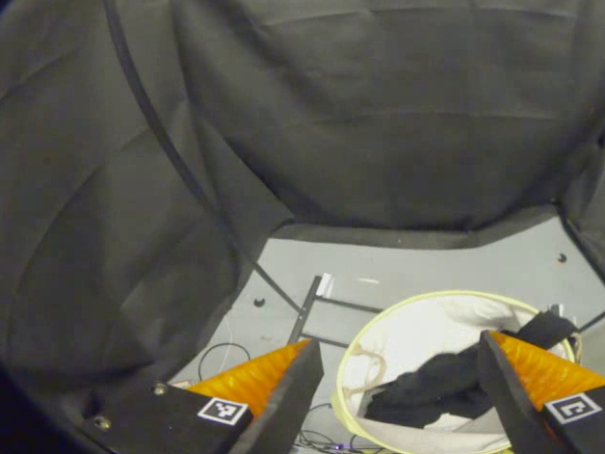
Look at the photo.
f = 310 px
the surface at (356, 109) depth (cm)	81.5
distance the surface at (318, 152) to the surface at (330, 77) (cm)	29.3
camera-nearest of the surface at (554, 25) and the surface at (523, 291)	surface at (554, 25)
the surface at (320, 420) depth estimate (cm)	82.7
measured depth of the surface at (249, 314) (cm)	122.4
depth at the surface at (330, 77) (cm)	76.2
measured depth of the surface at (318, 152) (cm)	98.4
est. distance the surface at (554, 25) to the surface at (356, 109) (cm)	62.7
